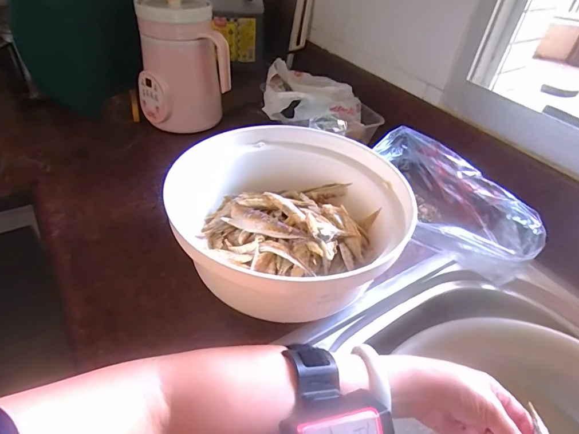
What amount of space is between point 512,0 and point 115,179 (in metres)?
0.606

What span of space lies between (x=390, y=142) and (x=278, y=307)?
1.022ft

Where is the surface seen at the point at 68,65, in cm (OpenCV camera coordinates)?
(-45.0, -30.9, 76.6)

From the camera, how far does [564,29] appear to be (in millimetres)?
935

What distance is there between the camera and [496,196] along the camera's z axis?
454 mm

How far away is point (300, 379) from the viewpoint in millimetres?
274

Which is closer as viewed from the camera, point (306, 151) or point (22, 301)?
point (306, 151)

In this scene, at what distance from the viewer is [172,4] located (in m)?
0.542

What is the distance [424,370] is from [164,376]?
0.206m

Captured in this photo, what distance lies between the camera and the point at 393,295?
41.6 cm

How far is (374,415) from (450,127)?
481mm

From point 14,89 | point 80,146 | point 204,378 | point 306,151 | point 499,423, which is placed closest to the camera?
point 204,378

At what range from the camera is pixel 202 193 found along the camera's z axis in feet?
1.424

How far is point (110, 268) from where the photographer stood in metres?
0.401

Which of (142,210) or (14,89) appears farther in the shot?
(14,89)

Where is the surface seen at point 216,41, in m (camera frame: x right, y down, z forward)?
(-0.106, -0.255, 0.546)

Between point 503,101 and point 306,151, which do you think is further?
point 503,101

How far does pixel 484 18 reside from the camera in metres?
0.507

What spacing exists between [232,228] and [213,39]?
0.297 m

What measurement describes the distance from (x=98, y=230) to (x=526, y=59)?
2.509ft

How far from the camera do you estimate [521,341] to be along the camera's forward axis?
0.421 metres

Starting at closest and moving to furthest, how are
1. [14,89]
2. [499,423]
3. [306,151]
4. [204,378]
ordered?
[204,378] < [499,423] < [306,151] < [14,89]

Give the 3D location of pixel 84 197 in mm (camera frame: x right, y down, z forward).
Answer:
(-265, -26, 487)
